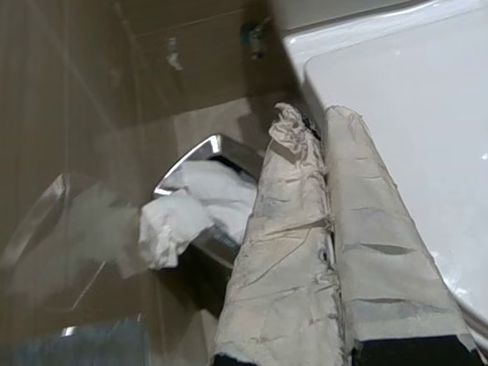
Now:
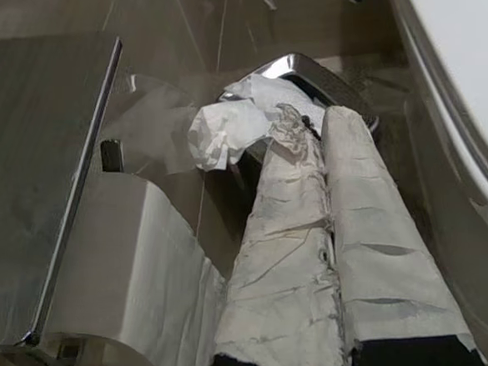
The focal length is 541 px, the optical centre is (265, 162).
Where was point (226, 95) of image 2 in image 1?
[161, 188]
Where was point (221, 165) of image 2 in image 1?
[172, 261]
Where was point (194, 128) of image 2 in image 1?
[142, 236]
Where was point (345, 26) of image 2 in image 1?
[249, 71]
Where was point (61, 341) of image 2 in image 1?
out of view
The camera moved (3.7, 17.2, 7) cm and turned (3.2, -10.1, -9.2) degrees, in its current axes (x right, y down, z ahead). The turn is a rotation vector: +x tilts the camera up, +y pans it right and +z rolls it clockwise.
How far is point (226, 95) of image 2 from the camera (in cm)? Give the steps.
In image 1: (161, 188)
Lens distortion: small
Corrected for the turn = (161, 188) rotated by (-3.2, 10.1, 9.2) degrees = (252, 208)
Shift in y = 208 - 95 = 113 px
Pixels from centre = 208 - 162 = 46 px
Depth = (focal length × move down - pixels from centre × move ahead) / shift = (541 × 17.2 - 46 × 7) / 113 = (9305.2 - 322) / 113 = 8983.2 / 113 = 79.5 cm
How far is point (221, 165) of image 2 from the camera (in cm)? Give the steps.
In image 1: (172, 261)
Lens distortion: small
Corrected for the turn = (172, 261) rotated by (-3.2, 10.1, 9.2) degrees = (251, 282)
Shift in y = 282 - 165 = 117 px
Pixels from centre = 282 - 162 = 120 px
Depth = (focal length × move down - pixels from centre × move ahead) / shift = (541 × 17.2 - 120 × 7) / 117 = (9305.2 - 840) / 117 = 8465.2 / 117 = 72.4 cm
